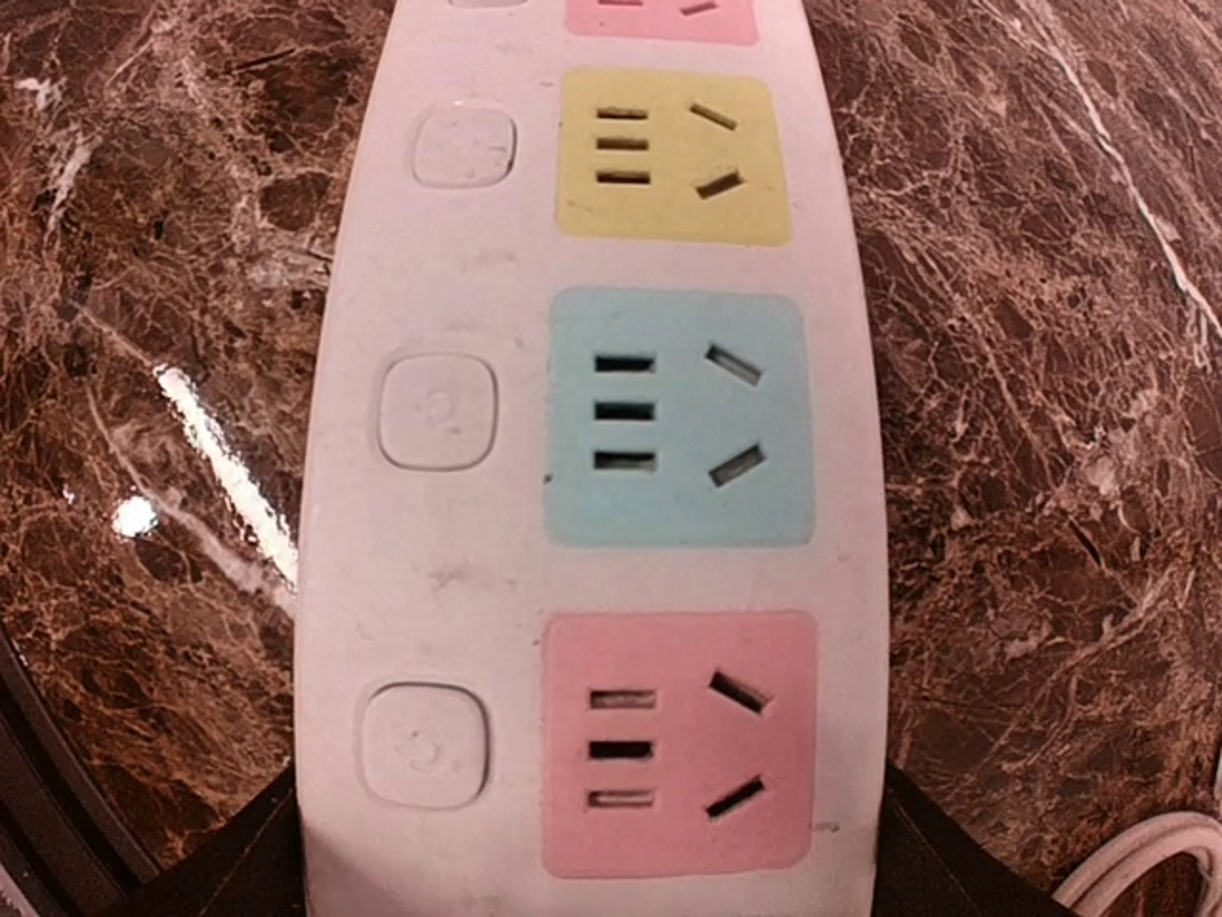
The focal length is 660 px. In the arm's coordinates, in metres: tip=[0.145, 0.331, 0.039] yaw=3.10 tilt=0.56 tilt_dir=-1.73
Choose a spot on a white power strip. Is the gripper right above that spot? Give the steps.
White power strip: pixel (592, 619)
Going straight down, the gripper lands at: (595, 793)
Error right in the picture ≈ -0.001 m
Error up in the picture ≈ 0.031 m
Picture right, in the arm's axes = (cos(yaw), sin(yaw)) = (cos(3.10), sin(3.10)) = (-0.999, 0.042)
Picture up, in the arm's axes = (-sin(yaw), cos(yaw)) = (-0.042, -0.999)
Move = error right * picture right + error up * picture up = -0.001 * (-0.999, 0.042) + 0.031 * (-0.042, -0.999) = (0.000, -0.031) m
Goal = tip + move = (0.145, 0.331) + (0.000, -0.031) = (0.145, 0.300) m
Distance to move = sqrt(0.000^2 + (-0.031)^2) = 0.031 m
Lined up (within 0.02 m)? 0.031 >= 0.02, so no
